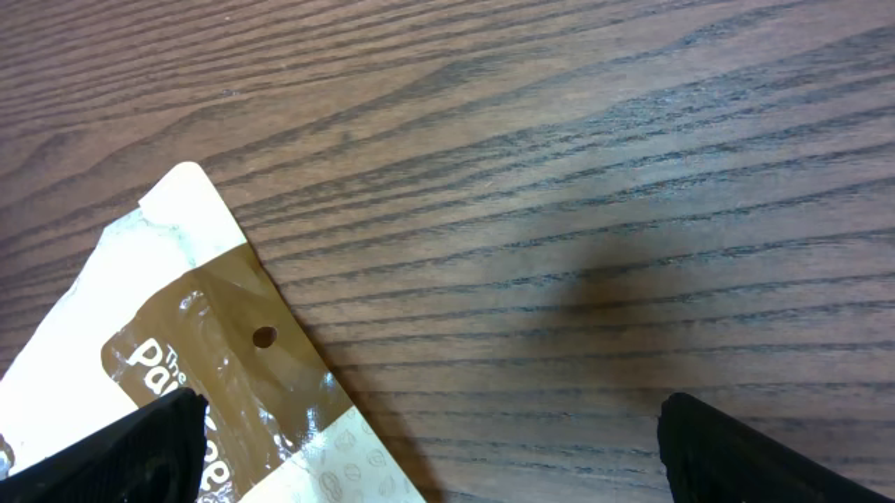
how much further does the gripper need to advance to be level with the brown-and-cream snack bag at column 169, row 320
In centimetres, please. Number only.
5.3
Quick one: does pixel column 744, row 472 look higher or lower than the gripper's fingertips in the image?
lower
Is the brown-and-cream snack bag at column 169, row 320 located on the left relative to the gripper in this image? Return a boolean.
true
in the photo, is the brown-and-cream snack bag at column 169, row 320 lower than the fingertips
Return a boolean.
false
